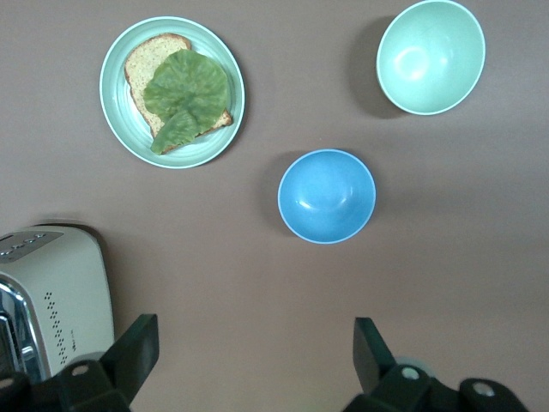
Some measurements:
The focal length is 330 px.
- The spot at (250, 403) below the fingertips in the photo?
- yes
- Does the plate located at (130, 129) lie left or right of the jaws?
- left
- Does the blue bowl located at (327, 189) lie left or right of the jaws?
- right
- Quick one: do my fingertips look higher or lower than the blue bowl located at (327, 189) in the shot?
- lower
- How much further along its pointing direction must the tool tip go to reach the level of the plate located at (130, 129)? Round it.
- around 13 in
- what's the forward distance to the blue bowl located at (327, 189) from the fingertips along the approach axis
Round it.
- around 13 in
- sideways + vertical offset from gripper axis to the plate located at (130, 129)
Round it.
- left by 8 in; up by 6 in
